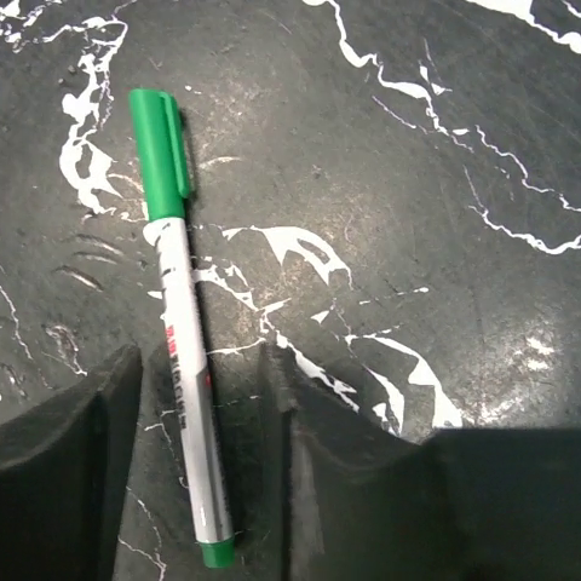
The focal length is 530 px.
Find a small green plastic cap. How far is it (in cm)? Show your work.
Location: (151, 103)
Edges: (151, 90), (172, 215)
Size in pixels = √((172 - 151)² + (215 - 90)²) = 127 px
Physical size ≈ 3.7 cm
Distance = focal length · physical size / size in pixels = 530 · 3.7 / 127 = 15.4 cm
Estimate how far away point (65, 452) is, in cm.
8.9
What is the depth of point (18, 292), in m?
0.172
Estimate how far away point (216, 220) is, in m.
0.158
